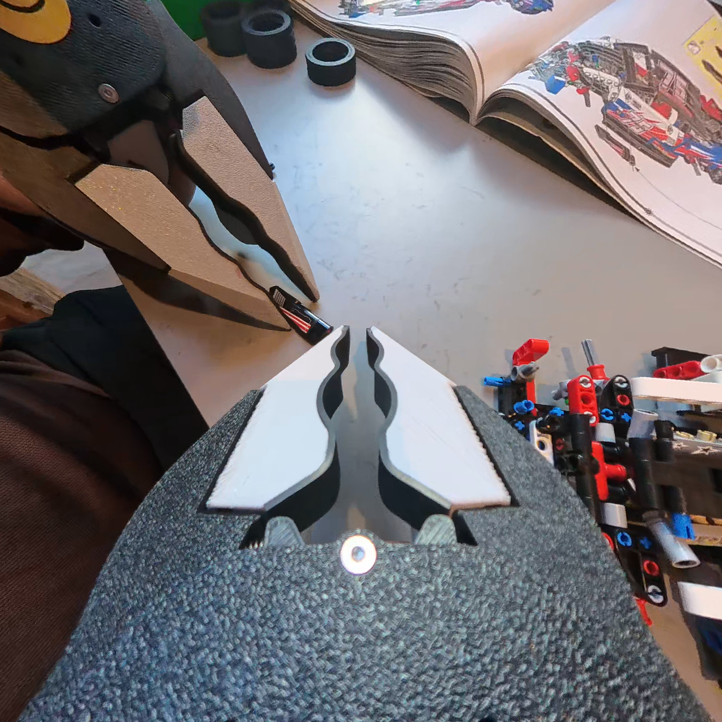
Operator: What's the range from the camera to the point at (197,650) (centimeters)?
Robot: 4.1 cm
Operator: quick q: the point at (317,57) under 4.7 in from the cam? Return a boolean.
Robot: false
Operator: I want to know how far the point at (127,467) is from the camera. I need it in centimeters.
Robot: 20.3 cm
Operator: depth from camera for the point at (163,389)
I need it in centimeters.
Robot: 26.3 cm
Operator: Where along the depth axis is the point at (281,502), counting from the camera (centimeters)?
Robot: 6.4 cm
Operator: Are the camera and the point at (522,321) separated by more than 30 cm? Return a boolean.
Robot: false
